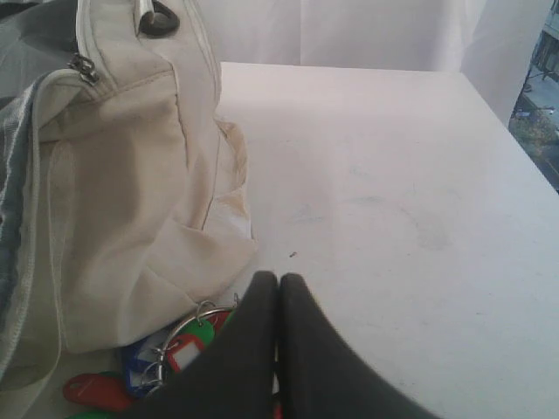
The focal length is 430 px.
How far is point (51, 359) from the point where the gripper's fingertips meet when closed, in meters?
0.159

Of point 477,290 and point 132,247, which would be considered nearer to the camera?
point 132,247

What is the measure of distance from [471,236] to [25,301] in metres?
0.350

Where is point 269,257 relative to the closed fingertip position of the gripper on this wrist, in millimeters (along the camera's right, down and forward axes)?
(-7, 24, 245)

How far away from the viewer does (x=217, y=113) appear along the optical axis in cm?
57.4

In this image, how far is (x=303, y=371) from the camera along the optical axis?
7.2cm

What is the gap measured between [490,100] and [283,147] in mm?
489

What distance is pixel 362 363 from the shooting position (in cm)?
7.7

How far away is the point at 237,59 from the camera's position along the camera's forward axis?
2.547 feet

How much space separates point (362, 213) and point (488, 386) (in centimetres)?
18.0

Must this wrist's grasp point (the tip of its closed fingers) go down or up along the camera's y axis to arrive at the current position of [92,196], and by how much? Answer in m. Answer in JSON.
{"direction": "up", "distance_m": 0.028}

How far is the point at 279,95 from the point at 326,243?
31.2cm

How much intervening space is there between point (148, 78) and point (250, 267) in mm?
169

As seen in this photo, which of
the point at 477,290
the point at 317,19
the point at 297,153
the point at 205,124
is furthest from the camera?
the point at 317,19

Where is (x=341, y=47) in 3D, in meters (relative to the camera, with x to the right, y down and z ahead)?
(0.110, -0.252, 0.760)

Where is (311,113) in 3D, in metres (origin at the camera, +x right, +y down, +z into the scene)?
(0.044, -0.104, 0.582)

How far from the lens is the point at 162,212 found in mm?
268

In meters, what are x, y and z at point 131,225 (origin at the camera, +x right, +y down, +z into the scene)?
(-0.088, 0.021, 0.258)

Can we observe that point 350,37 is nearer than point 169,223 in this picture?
No

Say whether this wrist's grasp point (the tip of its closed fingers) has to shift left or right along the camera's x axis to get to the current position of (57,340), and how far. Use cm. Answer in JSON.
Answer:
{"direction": "left", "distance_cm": 11.1}

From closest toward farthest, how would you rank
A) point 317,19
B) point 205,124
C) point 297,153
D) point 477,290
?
point 205,124 < point 477,290 < point 297,153 < point 317,19

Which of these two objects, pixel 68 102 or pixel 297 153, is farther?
pixel 297 153

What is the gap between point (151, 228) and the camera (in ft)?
0.866

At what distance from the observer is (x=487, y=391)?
27.6 cm

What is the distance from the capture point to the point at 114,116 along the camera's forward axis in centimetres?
26.1

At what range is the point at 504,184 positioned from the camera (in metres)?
0.460

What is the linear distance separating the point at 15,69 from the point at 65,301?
17.6 centimetres
